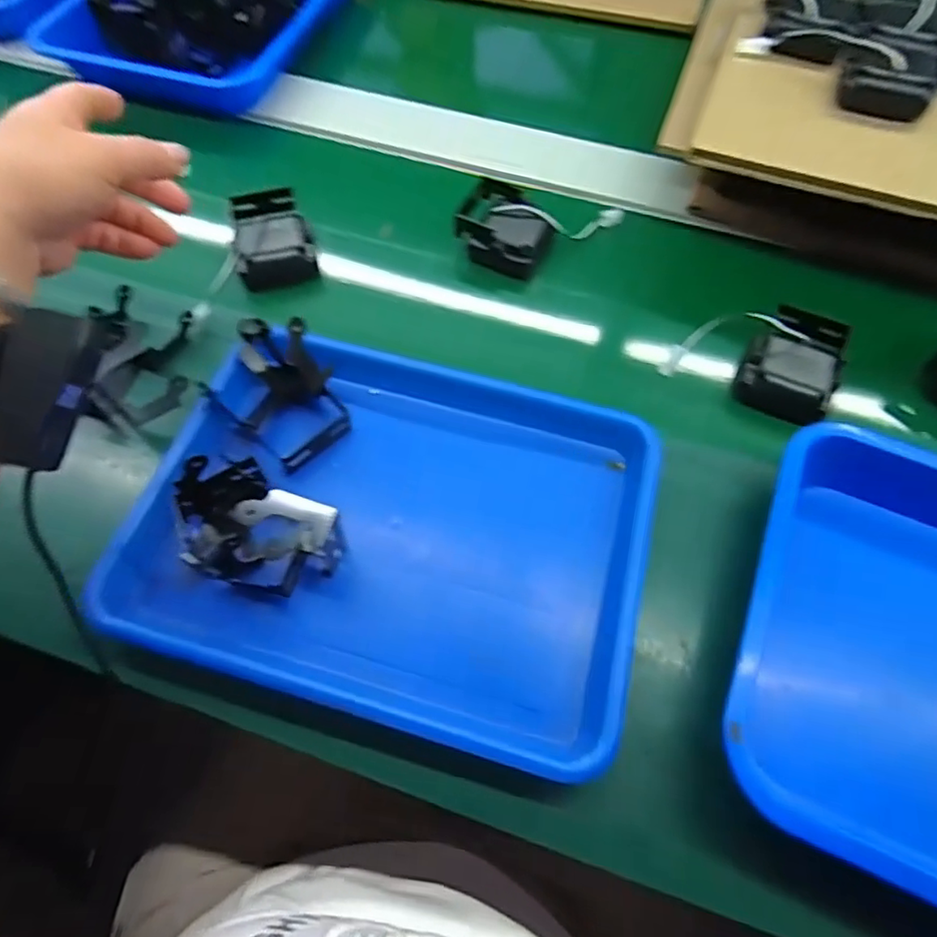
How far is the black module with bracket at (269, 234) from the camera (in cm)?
53.2
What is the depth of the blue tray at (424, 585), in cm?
40.6
